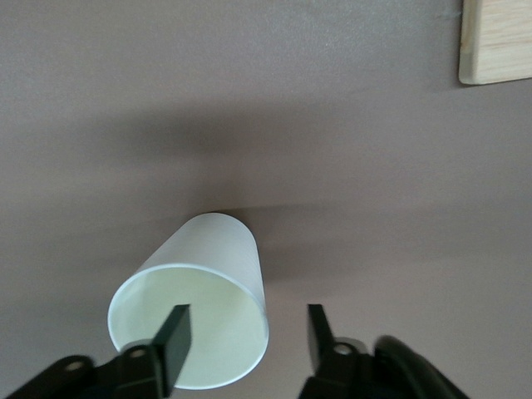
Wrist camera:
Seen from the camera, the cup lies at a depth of 6 inches.
